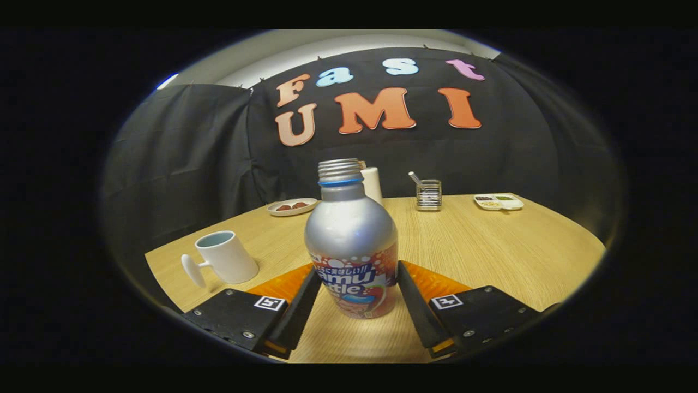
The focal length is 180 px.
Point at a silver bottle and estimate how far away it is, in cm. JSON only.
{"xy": [351, 240], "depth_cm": 10.2}
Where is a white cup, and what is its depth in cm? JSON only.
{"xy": [226, 256], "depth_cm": 19.9}
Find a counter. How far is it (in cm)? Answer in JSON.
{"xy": [491, 245], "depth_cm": 23.0}
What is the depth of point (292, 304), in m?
0.078
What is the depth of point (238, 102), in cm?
85.4
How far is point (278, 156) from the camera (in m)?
1.010
